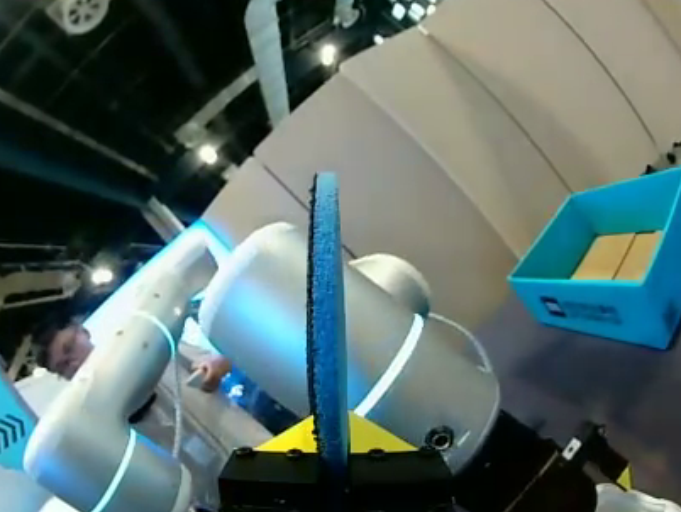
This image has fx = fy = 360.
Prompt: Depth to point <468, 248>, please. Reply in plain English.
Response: The depth of point <468, 248> is 1861 millimeters.

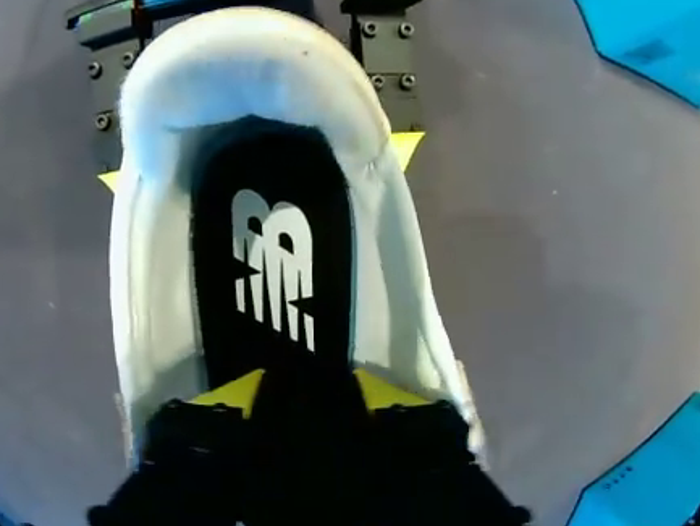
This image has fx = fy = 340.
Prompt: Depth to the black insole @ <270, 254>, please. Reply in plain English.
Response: The depth of the black insole @ <270, 254> is 112 millimeters.

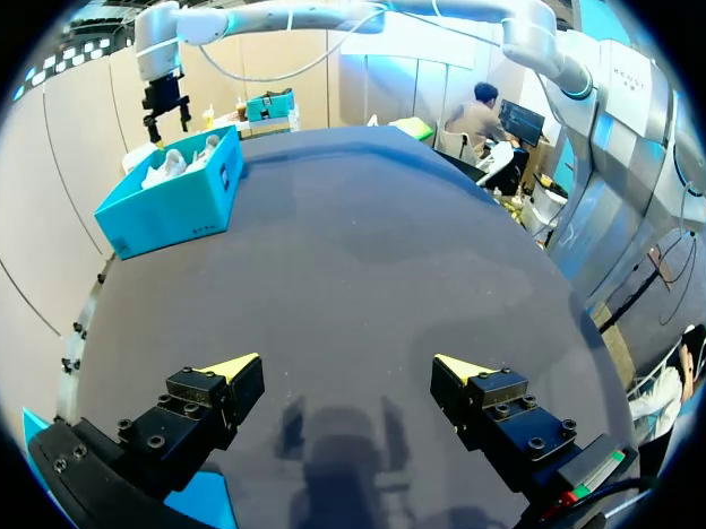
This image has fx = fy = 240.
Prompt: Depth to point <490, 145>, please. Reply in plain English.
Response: The depth of point <490, 145> is 1684 millimeters.

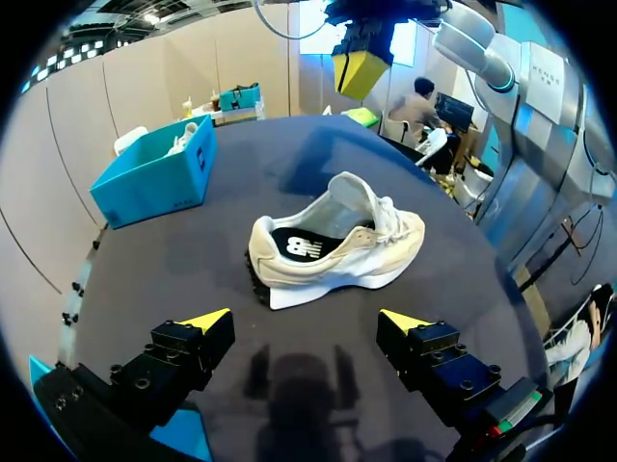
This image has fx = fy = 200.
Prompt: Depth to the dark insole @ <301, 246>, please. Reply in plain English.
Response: The depth of the dark insole @ <301, 246> is 253 millimeters.

